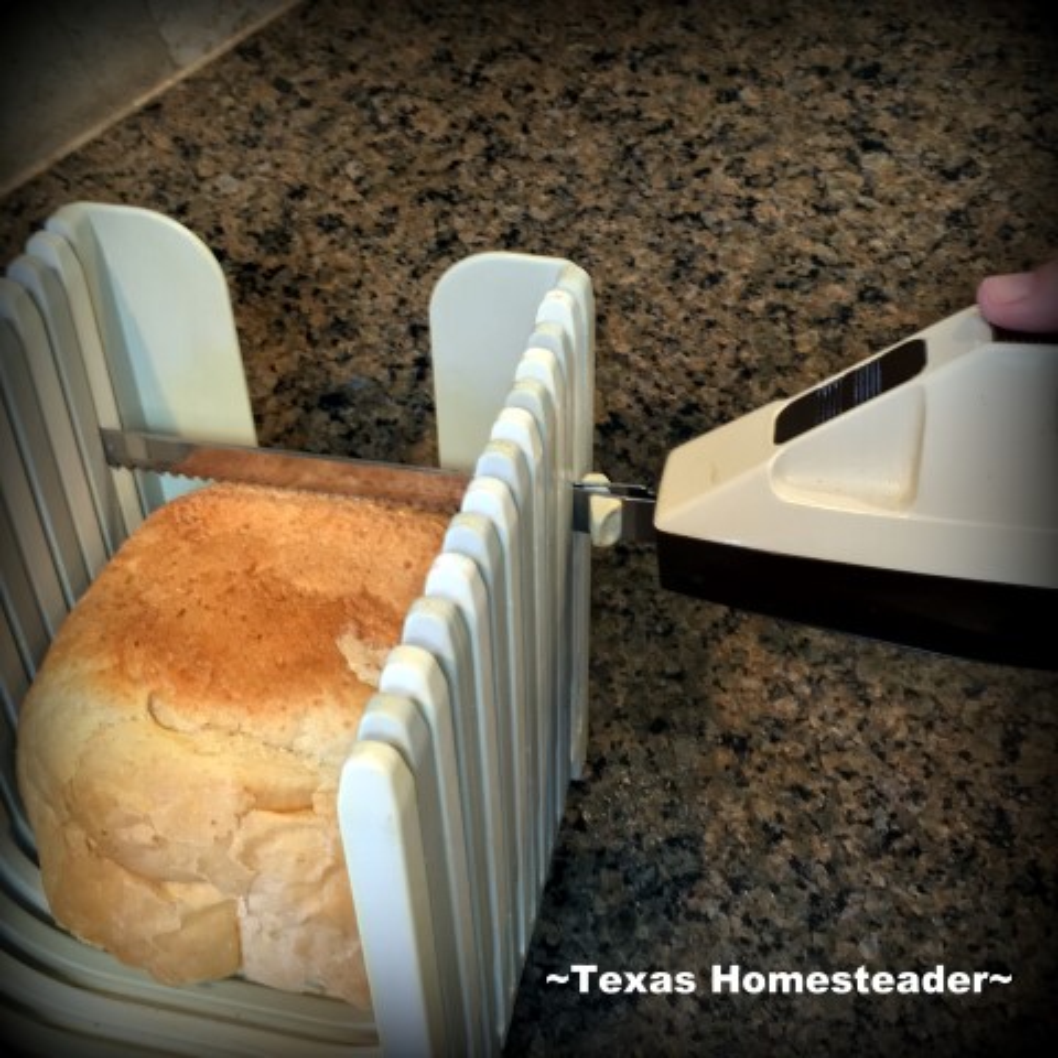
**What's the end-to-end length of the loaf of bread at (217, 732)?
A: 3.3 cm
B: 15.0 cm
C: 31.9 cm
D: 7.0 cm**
B

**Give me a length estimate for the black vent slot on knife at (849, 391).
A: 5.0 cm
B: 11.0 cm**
A

